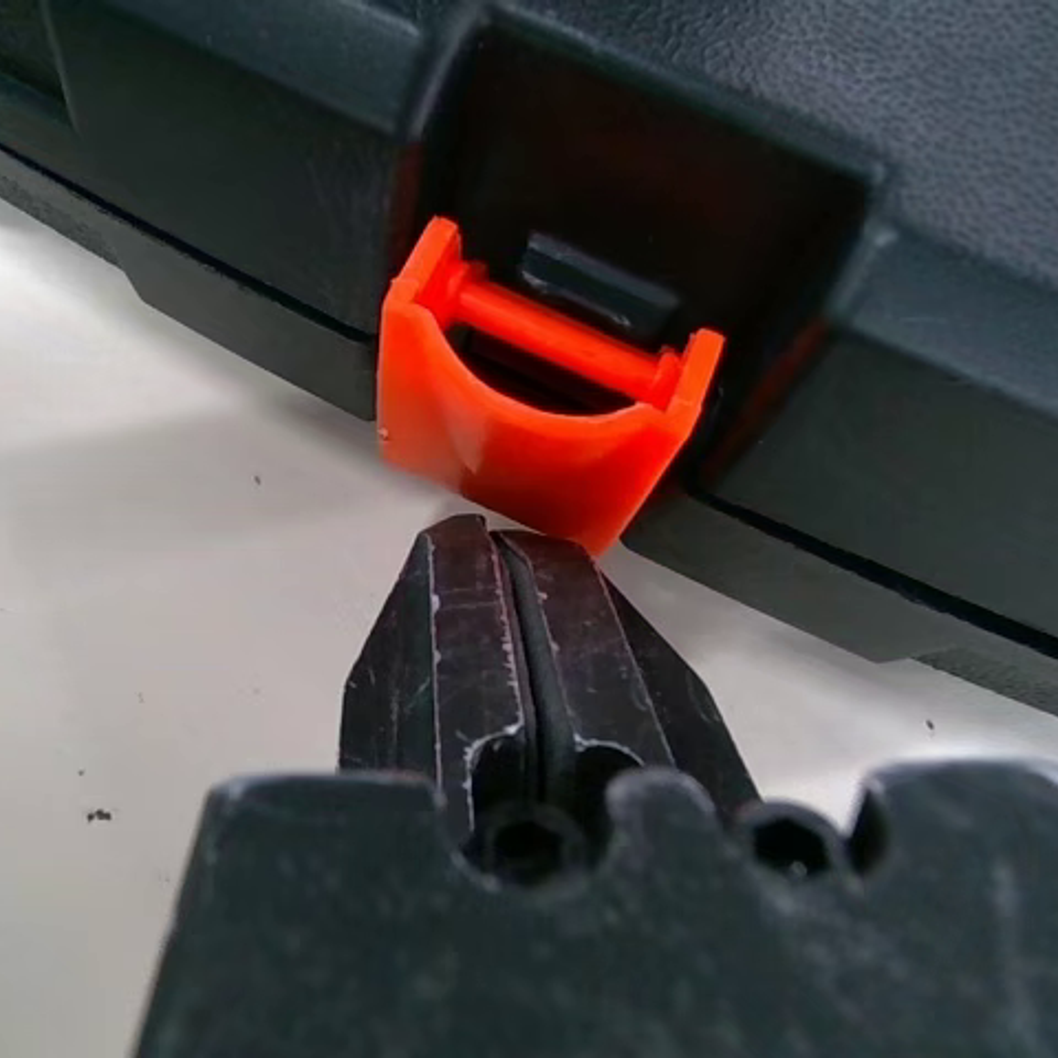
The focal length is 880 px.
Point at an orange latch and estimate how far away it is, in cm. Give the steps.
Location: (541, 422)
Edge pixels: (379, 327), (677, 453)
Span in the image = sqrt((677 - 379)^2 + (453 - 327)^2) = 324 px
True span: about 2.5 cm
Depth = focal length * true span / span in the image = 880 * 2.5 / 324 = 6.8 cm
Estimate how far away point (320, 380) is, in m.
0.110
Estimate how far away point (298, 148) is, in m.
0.069
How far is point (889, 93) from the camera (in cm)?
6.2
